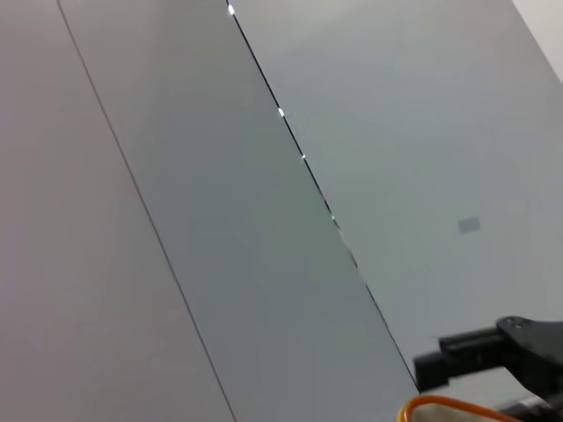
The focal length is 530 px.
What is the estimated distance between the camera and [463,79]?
82.8 cm

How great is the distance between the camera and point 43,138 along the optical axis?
0.518 m

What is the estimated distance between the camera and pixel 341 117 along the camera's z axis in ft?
2.855

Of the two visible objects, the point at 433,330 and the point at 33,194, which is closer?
the point at 33,194

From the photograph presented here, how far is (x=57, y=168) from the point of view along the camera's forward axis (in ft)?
1.693

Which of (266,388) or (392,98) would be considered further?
(392,98)

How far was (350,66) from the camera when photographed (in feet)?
2.840

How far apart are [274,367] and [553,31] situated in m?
0.734

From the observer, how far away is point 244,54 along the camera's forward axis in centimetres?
82.8

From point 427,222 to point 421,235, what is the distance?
0.021 m

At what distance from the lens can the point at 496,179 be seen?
0.818 m

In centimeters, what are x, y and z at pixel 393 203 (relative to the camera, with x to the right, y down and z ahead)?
(18.8, -1.6, 85.6)

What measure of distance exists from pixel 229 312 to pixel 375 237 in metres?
0.331

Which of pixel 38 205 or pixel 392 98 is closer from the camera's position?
pixel 38 205

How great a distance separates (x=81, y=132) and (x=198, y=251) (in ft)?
0.590

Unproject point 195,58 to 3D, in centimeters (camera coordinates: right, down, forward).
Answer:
(-10.9, -21.3, 73.7)

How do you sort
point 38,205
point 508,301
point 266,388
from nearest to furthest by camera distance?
point 38,205
point 266,388
point 508,301

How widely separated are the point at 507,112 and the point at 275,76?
363 mm

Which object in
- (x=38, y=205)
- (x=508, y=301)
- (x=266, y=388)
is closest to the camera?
(x=38, y=205)

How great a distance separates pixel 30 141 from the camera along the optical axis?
506 millimetres

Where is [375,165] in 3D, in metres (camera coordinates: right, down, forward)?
(0.160, -0.077, 0.861)

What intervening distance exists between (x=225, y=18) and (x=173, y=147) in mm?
288

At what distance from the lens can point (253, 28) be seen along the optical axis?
89.7cm
